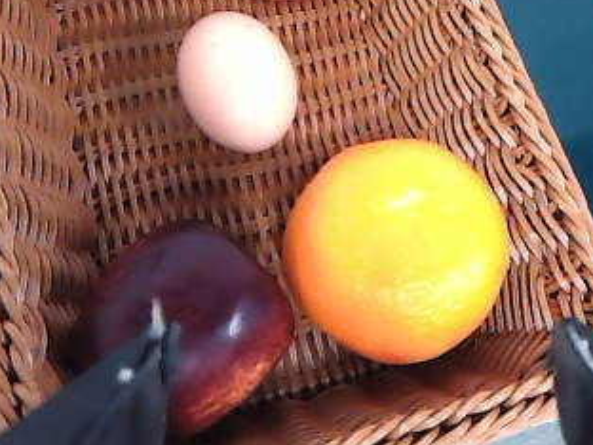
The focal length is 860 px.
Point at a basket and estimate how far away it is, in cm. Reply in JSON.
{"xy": [78, 149], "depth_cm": 33.7}
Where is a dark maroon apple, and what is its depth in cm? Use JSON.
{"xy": [230, 312], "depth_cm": 26.0}
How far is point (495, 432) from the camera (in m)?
0.265
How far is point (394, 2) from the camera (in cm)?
37.1
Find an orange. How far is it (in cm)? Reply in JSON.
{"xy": [396, 234], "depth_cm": 27.8}
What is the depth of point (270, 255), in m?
0.333
